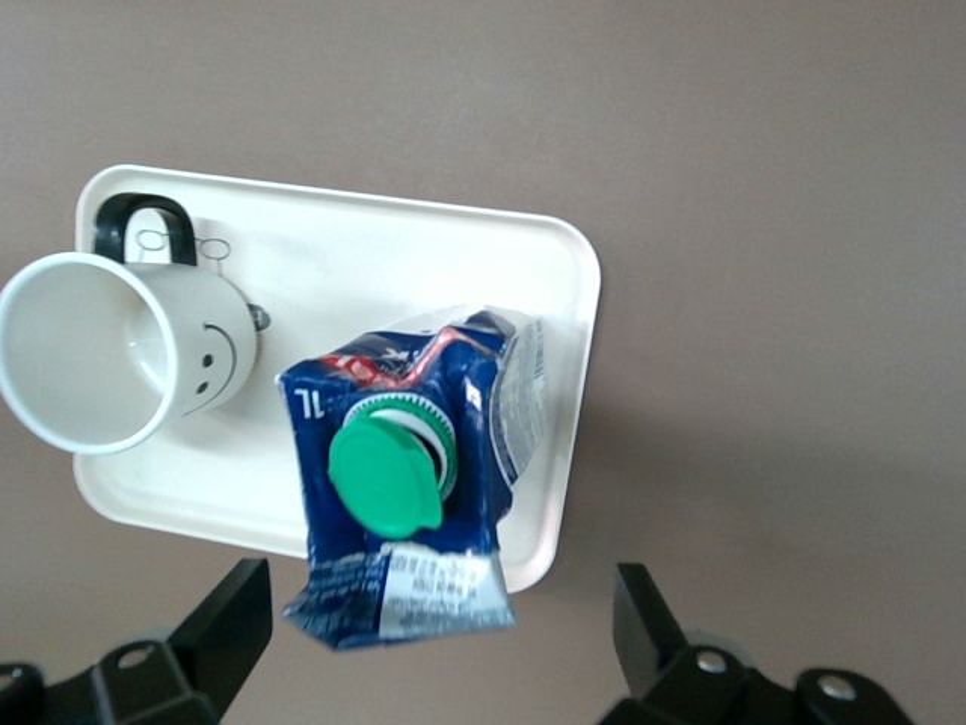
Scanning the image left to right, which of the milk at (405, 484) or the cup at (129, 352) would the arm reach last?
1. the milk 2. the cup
1.

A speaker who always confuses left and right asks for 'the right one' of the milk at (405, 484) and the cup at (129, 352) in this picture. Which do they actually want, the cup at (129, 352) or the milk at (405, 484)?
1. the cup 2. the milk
1.

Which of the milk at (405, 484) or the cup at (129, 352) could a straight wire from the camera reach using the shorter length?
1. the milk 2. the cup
1.

